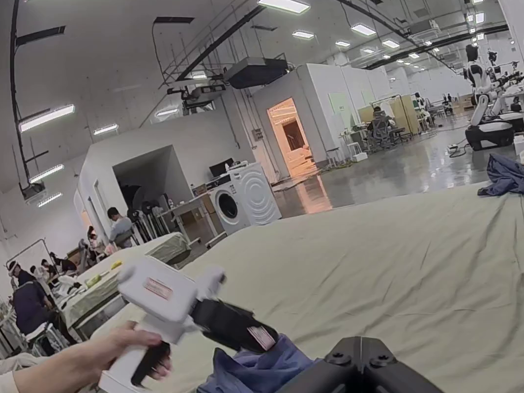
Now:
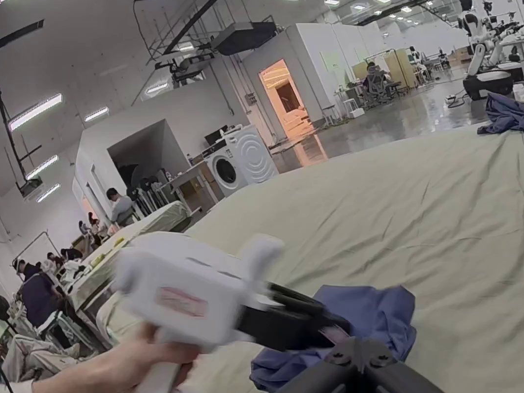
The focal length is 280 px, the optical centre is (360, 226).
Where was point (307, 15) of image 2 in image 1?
[318, 56]
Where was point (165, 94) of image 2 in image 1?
[175, 119]
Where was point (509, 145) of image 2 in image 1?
[507, 210]
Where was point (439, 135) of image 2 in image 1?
[440, 192]
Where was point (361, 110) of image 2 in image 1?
[364, 154]
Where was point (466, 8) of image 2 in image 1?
[471, 58]
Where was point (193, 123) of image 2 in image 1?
[199, 152]
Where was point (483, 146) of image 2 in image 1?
[483, 209]
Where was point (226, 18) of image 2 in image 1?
[240, 52]
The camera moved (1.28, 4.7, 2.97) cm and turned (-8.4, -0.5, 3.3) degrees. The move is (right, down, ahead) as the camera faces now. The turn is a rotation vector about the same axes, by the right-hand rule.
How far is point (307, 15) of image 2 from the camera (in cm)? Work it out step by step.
Match in image 1: (318, 56)
Lens distortion: too large to triangulate
Depth ≈ 642.9 cm
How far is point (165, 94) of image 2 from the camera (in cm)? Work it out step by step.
Match in image 1: (175, 119)
Lens distortion: too large to triangulate
Depth ≈ 575.1 cm
